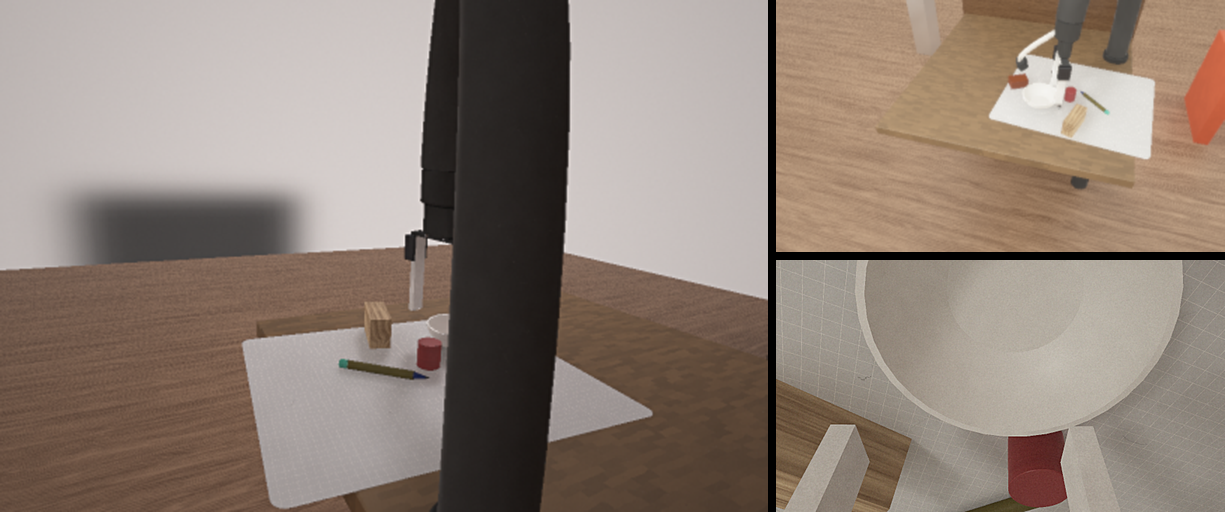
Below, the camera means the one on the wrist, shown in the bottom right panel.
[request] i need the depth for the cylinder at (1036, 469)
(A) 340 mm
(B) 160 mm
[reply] (B) 160 mm
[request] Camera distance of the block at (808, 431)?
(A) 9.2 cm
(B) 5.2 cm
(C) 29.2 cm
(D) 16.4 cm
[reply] (D) 16.4 cm
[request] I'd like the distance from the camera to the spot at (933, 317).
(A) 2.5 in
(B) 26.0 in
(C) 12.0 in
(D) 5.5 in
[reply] (D) 5.5 in
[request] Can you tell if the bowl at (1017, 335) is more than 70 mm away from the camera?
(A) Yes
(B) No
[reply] (A) Yes
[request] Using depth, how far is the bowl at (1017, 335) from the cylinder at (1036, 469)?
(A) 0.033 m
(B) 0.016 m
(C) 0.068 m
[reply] (C) 0.068 m
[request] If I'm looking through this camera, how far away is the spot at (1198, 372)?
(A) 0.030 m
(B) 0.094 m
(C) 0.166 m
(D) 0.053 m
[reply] (C) 0.166 m
